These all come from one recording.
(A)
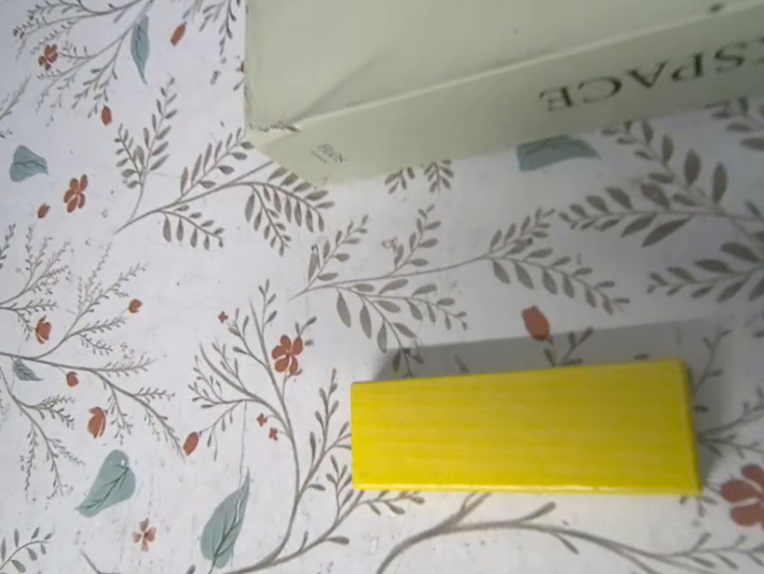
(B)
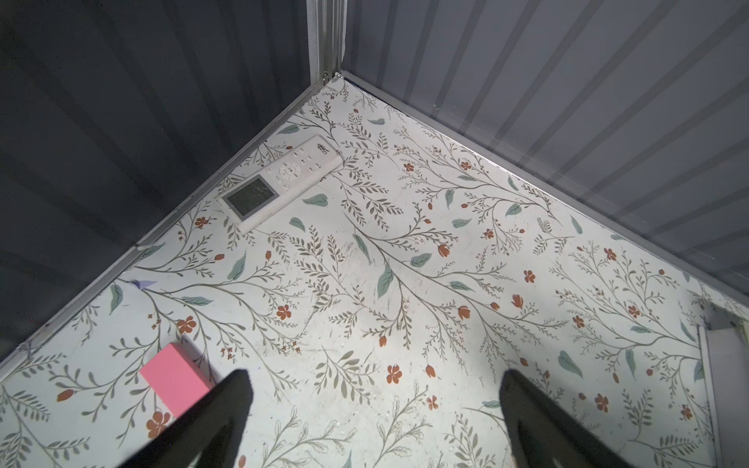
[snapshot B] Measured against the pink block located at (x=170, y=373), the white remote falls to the right in the image.
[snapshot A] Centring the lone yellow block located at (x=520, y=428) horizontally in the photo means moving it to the left.
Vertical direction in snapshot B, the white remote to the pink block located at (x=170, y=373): down.
